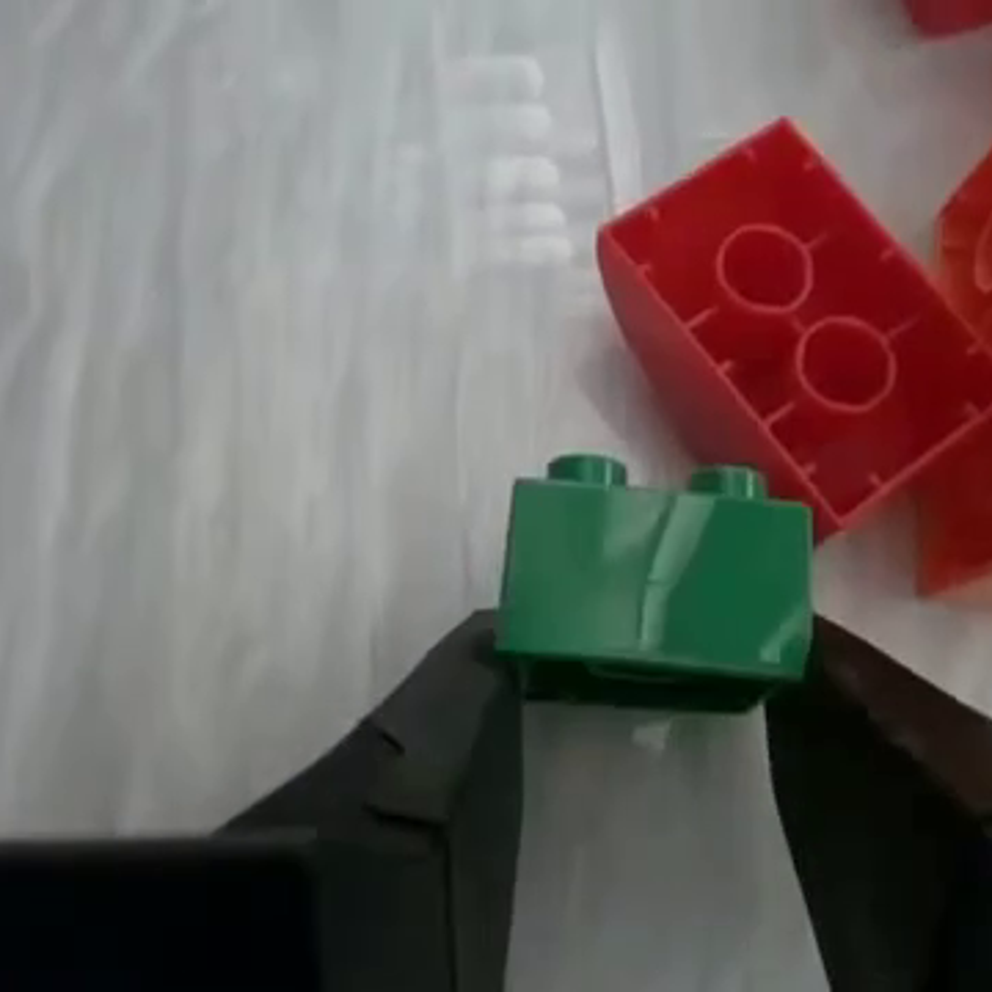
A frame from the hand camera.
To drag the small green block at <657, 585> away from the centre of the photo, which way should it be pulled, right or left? right
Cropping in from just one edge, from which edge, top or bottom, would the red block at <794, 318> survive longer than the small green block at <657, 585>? bottom
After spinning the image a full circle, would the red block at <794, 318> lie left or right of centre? right
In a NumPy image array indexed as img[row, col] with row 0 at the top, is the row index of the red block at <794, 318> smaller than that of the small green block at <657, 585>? yes
